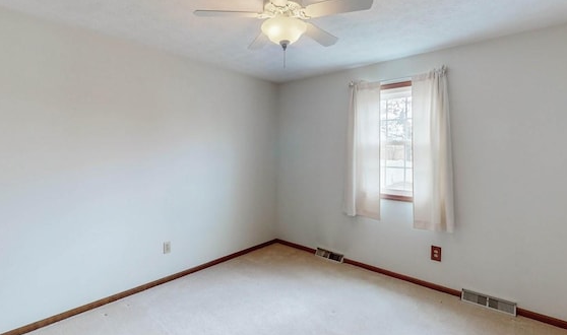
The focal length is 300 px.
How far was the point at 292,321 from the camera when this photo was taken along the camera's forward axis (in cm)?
227

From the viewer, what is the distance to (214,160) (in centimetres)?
340

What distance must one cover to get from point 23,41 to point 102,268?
1.80 meters

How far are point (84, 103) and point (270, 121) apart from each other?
7.10 ft

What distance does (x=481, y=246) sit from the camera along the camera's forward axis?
2543 millimetres

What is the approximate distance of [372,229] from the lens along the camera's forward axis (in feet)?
10.6

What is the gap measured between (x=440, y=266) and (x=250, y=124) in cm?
259

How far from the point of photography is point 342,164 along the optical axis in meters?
3.45

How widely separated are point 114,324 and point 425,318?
7.73 ft

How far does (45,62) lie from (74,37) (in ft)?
0.99

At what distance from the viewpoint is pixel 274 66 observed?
3.31 meters

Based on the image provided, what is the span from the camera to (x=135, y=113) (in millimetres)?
2714

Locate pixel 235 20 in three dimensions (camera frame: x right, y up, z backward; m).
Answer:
(-0.35, 1.06, -2.19)

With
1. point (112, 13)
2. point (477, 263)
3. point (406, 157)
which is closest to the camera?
point (112, 13)

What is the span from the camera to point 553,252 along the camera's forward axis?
2218 mm

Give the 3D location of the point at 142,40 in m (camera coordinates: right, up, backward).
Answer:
(-1.20, 1.09, -2.59)

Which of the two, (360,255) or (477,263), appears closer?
(477,263)

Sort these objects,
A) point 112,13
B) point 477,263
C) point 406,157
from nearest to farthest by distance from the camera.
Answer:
point 112,13 → point 477,263 → point 406,157

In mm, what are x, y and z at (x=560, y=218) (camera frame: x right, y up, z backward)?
(2046, -379, -2182)

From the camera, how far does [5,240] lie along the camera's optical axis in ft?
6.81

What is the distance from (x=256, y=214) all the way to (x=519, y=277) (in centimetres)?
274

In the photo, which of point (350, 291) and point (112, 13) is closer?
point (112, 13)
